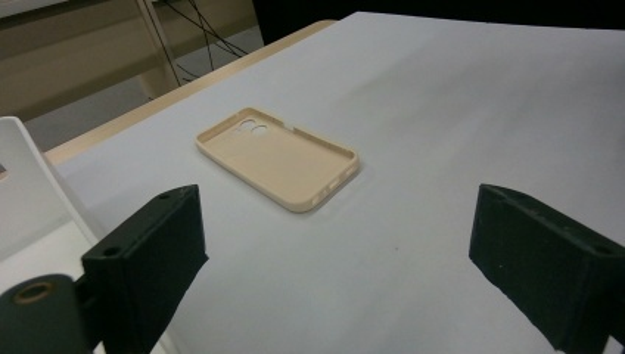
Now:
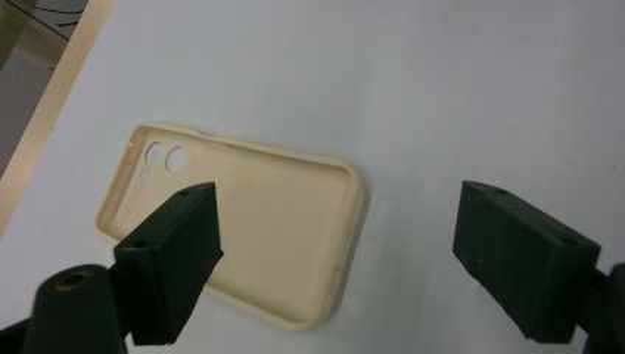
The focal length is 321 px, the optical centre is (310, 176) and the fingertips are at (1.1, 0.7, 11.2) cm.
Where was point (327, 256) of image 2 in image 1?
[319, 181]
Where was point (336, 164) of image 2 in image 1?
[348, 150]
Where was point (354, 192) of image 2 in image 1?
[351, 163]
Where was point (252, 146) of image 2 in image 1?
[308, 134]
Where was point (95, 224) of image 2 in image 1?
[195, 137]
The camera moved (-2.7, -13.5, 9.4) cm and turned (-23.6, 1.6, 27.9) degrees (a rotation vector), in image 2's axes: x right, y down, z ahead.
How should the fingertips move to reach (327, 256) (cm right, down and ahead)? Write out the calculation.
Same point in image 1: (319, 181)
Lens distortion: small
With the camera's turn undone = (319, 181) rotated by (23.6, -1.6, -27.9) degrees = (278, 44)
Disparity in y = 44 - 256 = -212 px
Pixels from centre = 44 - 176 = -132 px
Depth = (focal length * move down - pixels from centre * move ahead) / disparity = (321 * (-13.5) - (-132) * 9.4) / (-212) = (-4333.5 - (-1240.8)) / (-212) = -3092.7 / (-212) = 14.6 cm
Right of the camera = (x - centre x) * depth / focal length = (327 - 310) * 14.6 / 321 = 0.8 cm
Down from the camera = (y - centre y) * depth / focal length = (256 - 176) * 14.6 / 321 = 3.6 cm
Offset = (right, down, depth) - fingertips = (0.8, 3.6, 14.6) - (1.1, 0.7, 11.2) = (-0.3, 2.9, 3.4) cm
Between the fingers? no
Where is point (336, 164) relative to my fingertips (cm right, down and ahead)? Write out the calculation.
Same point in image 1: (348, 150)
Lens distortion: small
With the camera's turn undone = (348, 150) rotated by (23.6, -1.6, -27.9) degrees = (290, -6)
Disparity in y = -6 - 164 = -170 px
Pixels from centre = -6 - 176 = -182 px
Depth = (focal length * move down - pixels from centre * move ahead) / disparity = (321 * (-13.5) - (-182) * 9.4) / (-170) = (-4333.5 - (-1710.8)) / (-170) = -2622.7 / (-170) = 15.4 cm
Right of the camera = (x - centre x) * depth / focal length = (336 - 310) * 15.4 / 321 = 1.2 cm
Down from the camera = (y - centre y) * depth / focal length = (164 - 176) * 15.4 / 321 = -0.6 cm
Offset = (right, down, depth) - fingertips = (1.2, -0.6, 15.4) - (1.1, 0.7, 11.2) = (0.1, -1.3, 4.2) cm
Between the fingers? no
